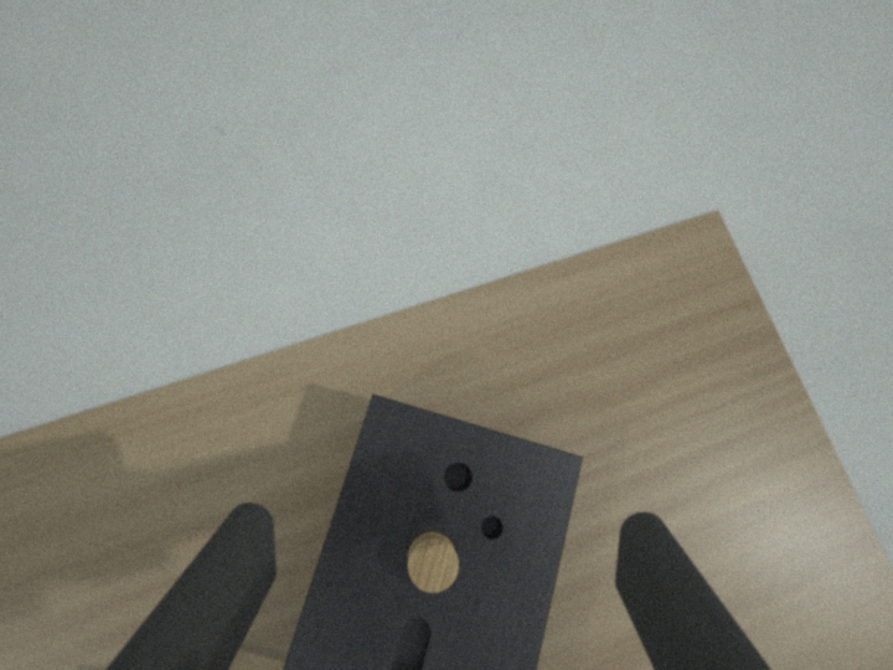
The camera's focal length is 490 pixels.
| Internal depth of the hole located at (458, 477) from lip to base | 0.7 in |
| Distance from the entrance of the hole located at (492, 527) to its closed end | 0.4 in |
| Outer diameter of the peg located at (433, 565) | 0.6 in |
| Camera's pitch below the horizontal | 77 deg |
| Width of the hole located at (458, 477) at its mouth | 0.4 in |
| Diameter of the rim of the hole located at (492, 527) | 0.3 in |
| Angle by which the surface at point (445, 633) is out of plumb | 90 deg |
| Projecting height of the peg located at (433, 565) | 0.4 in |
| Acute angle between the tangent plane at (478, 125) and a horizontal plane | 0 deg |
